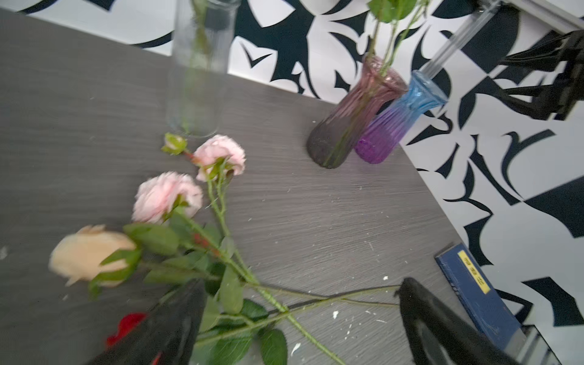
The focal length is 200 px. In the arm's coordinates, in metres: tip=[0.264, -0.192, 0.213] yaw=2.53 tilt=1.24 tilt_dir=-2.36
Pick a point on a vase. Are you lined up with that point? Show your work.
Vase: pixel (333, 138)
Where the gripper would land if lowered vertically: (218, 337)
Gap right in the image: about 0.149 m
Gap up in the image: about 0.318 m
Image right, in the arm's axes = (cos(yaw), sin(yaw)) = (cos(2.53), sin(2.53)) = (-0.819, 0.574)
Image up, in the arm's axes = (-sin(yaw), cos(yaw)) = (-0.574, -0.819)
Move = gap right * image right + gap up * image up = 0.149 * (-0.819, 0.574) + 0.318 * (-0.574, -0.819) = (-0.305, -0.175) m
New position = tip + move = (0.264, -0.192) + (-0.305, -0.175) = (-0.041, -0.367) m
Length of the move = sqrt((-0.305)^2 + (-0.175)^2) = 0.352 m
Lined up (within 0.02 m)? 0.352 >= 0.02, so no
